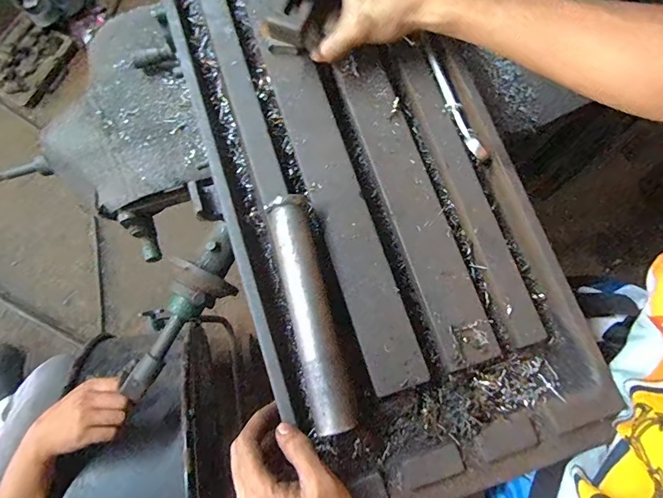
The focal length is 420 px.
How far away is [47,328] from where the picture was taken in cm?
137.5

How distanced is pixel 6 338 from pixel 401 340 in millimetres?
1504

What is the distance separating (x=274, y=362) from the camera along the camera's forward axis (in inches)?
13.66

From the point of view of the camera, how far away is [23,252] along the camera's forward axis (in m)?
1.452

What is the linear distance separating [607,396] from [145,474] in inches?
25.09

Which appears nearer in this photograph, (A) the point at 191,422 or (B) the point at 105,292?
(A) the point at 191,422

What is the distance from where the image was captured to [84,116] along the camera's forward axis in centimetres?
57.2

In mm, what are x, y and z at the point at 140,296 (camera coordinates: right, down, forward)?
(-646, 162, 1412)

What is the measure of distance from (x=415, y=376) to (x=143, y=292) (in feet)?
4.225

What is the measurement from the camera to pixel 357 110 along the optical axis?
1.312ft

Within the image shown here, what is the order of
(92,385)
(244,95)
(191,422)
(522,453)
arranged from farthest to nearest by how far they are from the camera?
1. (191,422)
2. (92,385)
3. (244,95)
4. (522,453)

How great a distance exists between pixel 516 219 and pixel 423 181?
0.309 feet

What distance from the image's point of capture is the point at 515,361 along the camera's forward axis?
0.372m

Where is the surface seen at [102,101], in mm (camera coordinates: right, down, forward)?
(-318, -204, 579)

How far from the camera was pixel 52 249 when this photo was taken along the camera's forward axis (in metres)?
1.475

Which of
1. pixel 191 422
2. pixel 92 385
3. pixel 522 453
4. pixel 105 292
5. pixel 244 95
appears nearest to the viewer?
pixel 522 453

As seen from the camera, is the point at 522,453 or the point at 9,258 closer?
the point at 522,453

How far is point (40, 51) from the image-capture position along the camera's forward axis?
5.098ft

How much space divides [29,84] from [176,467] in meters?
1.548

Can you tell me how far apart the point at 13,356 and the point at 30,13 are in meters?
1.224

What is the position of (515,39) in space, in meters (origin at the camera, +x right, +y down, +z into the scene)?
(0.150, -0.170, 0.339)

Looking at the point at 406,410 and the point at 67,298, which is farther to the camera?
the point at 67,298

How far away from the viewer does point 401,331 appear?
34.9cm
